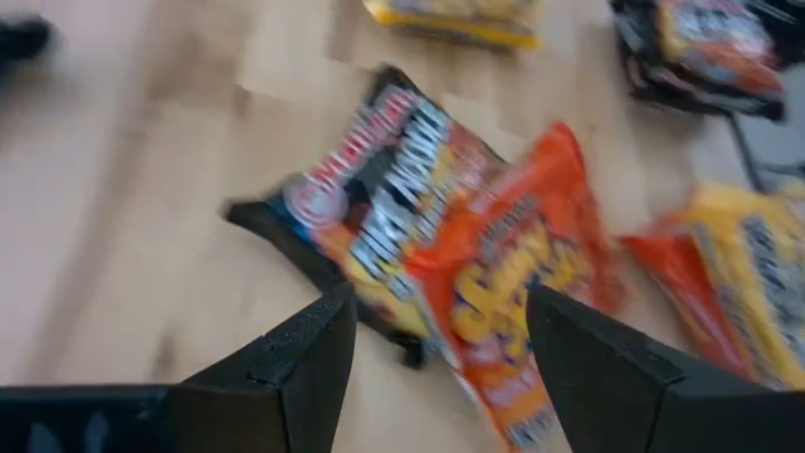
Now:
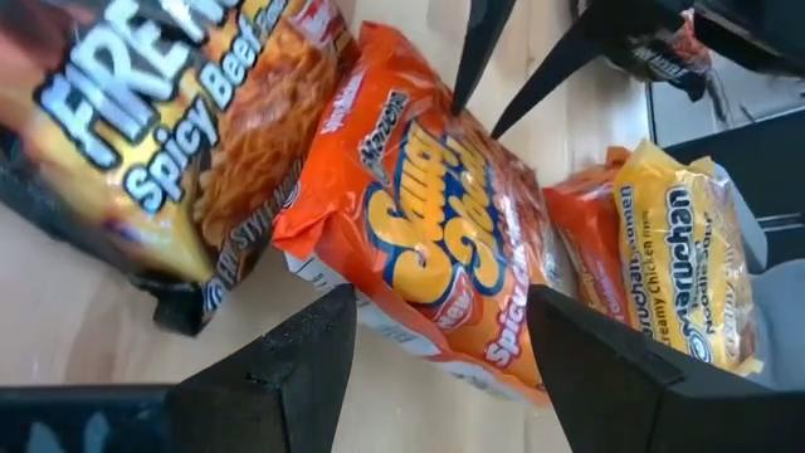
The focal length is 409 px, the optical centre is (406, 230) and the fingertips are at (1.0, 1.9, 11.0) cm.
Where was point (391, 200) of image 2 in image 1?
[483, 274]
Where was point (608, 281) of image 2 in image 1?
[702, 309]
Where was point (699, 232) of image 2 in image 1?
[788, 251]
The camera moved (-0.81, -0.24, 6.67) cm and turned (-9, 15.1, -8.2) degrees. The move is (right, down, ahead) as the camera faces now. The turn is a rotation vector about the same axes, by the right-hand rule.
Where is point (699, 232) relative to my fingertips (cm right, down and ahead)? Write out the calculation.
Match in image 1: (788, 251)
Lens distortion: small
Corrected for the turn = (788, 251) rotated by (9, -15.1, 8.2) degrees = (621, 226)
Shift in x = 621 - 699 = -78 px
Pixels from centre = 621 - 406 = 215 px
Depth = (focal length * move right - pixels from centre * move ahead) / shift = (409 * (-0.81) - 215 * 6.67) / (-78) = (-331.29 - 1434.05) / (-78) = -1765.34 / (-78) = 22.6 cm
Right of the camera: about 16.5 cm
Down from the camera: about 0.1 cm
From the fingertips = (right, down, depth) - fingertips = (16.5, 0.1, 22.6) - (1.0, 1.9, 11.0) = (15.5, -1.8, 11.6) cm
Between the fingers? no
